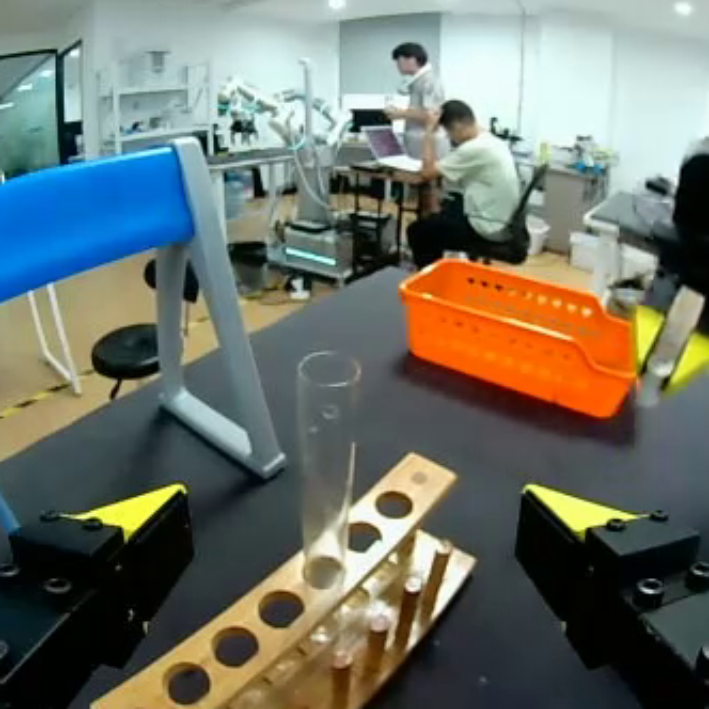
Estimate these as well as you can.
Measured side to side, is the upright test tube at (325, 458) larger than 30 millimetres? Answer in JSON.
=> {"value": false}
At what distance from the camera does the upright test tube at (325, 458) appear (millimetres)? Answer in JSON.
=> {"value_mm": 152}
